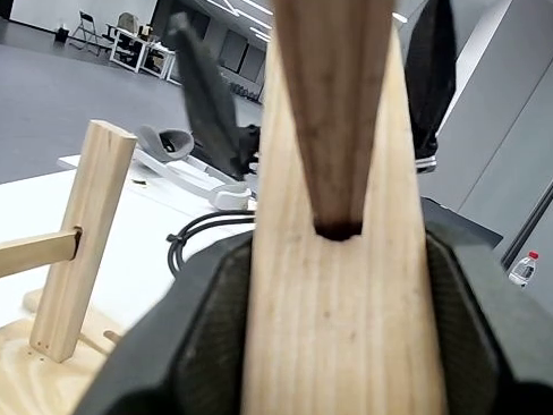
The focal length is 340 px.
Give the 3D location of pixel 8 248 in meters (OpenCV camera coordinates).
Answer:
(-0.173, 0.028, 0.249)

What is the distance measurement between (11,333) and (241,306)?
354mm

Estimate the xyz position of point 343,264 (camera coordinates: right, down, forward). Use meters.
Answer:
(0.015, 0.013, 0.073)

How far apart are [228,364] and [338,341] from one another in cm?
2.2

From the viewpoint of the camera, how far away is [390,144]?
87 mm

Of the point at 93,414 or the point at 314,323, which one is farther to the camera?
the point at 314,323

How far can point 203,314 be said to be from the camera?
6.1cm

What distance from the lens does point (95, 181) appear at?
0.940 feet

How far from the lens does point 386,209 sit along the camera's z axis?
0.078 metres

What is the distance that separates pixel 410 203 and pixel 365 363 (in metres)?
0.038

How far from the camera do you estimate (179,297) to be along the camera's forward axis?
65 millimetres

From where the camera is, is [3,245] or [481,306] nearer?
[481,306]

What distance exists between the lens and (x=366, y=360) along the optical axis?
0.068m

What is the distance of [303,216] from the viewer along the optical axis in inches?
3.19

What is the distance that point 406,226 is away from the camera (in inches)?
2.99

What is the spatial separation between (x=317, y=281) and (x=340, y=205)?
0.017m

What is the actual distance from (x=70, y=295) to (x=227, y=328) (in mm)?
291

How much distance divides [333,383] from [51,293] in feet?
1.032

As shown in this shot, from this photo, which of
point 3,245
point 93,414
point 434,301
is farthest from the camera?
point 3,245

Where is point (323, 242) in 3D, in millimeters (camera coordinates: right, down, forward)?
(11, 8, 76)

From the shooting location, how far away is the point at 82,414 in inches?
1.99

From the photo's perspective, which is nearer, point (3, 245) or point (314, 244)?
point (314, 244)

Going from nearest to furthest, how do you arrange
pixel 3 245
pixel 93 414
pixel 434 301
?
pixel 93 414 → pixel 434 301 → pixel 3 245
